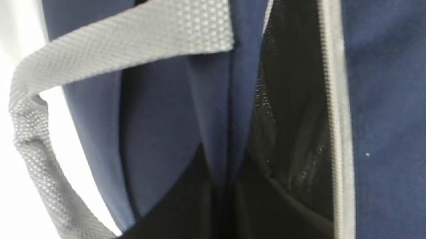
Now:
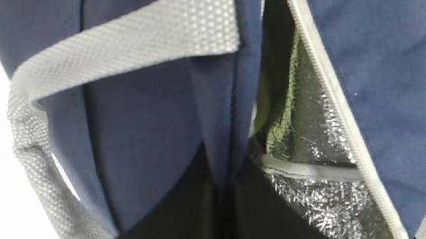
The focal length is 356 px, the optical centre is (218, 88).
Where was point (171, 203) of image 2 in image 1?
on the gripper
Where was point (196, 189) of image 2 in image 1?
on the gripper
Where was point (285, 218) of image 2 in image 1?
on the gripper
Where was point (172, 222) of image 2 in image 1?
on the gripper
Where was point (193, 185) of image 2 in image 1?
on the gripper
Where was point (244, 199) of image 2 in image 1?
on the gripper
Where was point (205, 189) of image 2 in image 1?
on the gripper
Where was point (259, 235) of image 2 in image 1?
on the gripper
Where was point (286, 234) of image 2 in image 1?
on the gripper
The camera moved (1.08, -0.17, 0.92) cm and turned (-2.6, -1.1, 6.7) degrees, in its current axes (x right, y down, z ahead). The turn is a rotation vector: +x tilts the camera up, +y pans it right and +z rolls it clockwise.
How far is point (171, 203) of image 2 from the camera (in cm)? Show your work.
In image 1: it moves with the camera, so can't triangulate
Depth by eye ≈ 8.4 cm
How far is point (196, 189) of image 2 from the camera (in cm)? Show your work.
In image 1: it moves with the camera, so can't triangulate
Depth by eye ≈ 9.2 cm
